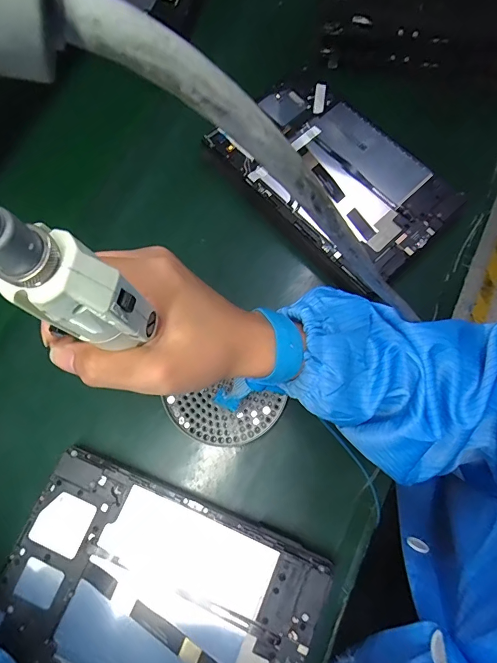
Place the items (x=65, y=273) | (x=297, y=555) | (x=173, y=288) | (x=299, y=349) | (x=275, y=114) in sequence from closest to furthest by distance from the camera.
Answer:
(x=65, y=273), (x=173, y=288), (x=299, y=349), (x=297, y=555), (x=275, y=114)

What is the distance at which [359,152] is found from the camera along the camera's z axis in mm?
432

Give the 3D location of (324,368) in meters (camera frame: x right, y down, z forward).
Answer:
(0.049, 0.024, 0.266)

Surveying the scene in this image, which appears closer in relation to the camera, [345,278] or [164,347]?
[164,347]

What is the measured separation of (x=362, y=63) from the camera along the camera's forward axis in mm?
470

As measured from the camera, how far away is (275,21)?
1.686 ft

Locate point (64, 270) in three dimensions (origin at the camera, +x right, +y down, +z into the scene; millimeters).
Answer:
(-62, -21, 139)

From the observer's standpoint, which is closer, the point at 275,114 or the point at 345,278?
the point at 345,278

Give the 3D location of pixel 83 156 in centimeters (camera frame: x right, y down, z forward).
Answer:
(-19.4, -20.6, 48.5)

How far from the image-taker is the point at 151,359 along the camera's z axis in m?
0.208

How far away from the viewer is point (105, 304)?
0.506 feet

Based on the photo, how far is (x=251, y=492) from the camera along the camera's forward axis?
1.215 ft

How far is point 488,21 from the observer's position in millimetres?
403

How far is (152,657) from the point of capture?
1.018 feet

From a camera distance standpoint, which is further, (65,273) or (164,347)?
(164,347)

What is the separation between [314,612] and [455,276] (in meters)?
0.330

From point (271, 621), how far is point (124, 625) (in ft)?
0.372

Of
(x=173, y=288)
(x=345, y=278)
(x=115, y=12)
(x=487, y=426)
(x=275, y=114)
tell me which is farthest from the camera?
(x=275, y=114)

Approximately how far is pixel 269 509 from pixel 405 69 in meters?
0.495

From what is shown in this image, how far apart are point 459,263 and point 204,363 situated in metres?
0.324

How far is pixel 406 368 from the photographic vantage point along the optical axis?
29.0cm

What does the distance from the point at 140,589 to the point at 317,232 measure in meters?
0.346

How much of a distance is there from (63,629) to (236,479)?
0.563ft
